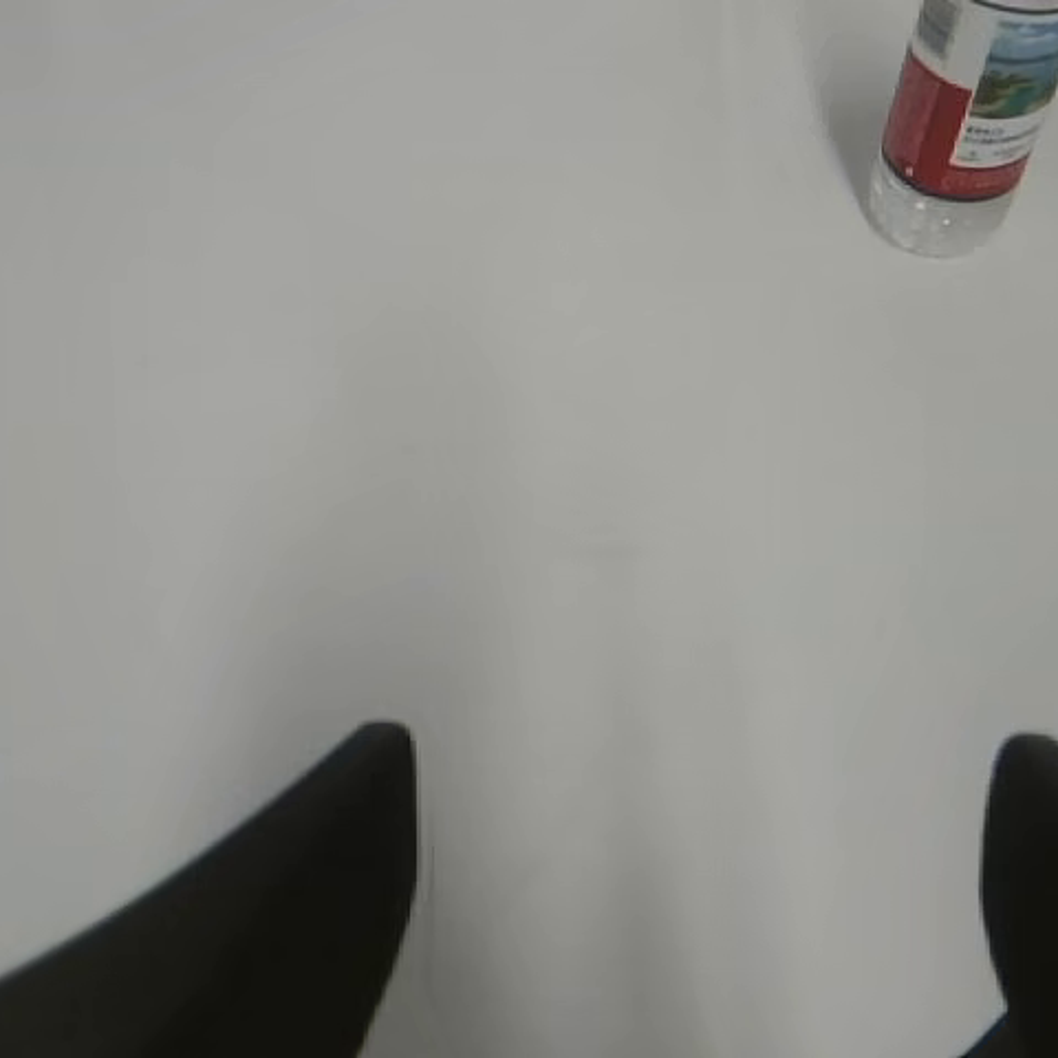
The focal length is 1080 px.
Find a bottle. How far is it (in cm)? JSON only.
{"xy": [984, 67], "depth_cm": 40.5}
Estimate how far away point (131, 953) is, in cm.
7.5
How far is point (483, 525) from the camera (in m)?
0.39
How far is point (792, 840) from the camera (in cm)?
32.9
